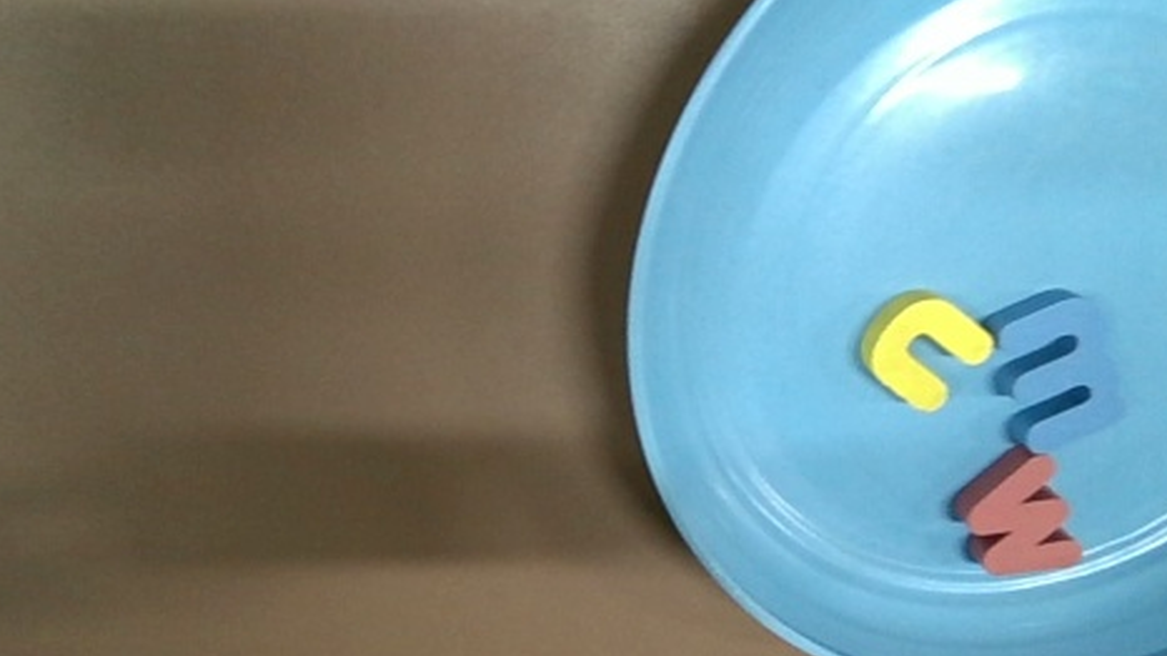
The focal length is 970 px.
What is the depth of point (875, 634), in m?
0.238
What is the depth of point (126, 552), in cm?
24.0
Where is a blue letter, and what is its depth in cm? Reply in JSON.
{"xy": [1053, 366], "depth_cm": 22.0}
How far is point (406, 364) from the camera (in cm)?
22.4
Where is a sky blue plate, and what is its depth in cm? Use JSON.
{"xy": [797, 71], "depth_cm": 19.2}
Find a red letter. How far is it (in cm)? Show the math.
Pixel: (1020, 514)
Edge pixels: (968, 530), (1063, 500)
Span in the image = sqrt((1063 - 968)^2 + (530 - 500)^2) = 100 px
True span ≈ 2.4 cm
Depth = focal length * true span / span in the image = 970 * 2.4 / 100 = 23.3 cm
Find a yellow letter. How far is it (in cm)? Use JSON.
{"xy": [892, 334], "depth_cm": 21.5}
